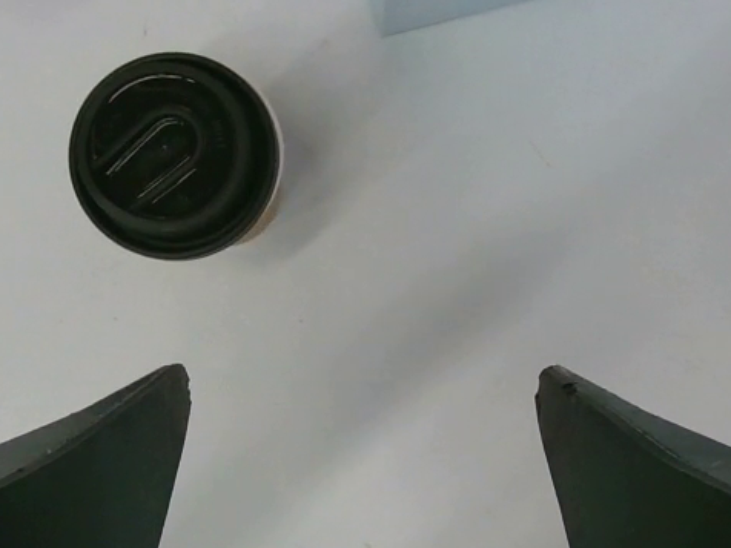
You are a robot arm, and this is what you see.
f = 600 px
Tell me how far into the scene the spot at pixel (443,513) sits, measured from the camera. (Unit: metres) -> I'd say 0.345 metres.
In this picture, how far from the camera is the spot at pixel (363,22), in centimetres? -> About 36.7 centimetres from the camera.
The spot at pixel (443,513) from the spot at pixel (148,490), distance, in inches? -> About 10.3 inches, straight-line.
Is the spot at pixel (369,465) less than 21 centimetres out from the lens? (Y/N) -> N
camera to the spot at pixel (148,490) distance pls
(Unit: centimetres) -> I'd estimate 11.9 centimetres.
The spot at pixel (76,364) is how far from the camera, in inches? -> 13.8 inches, roughly.
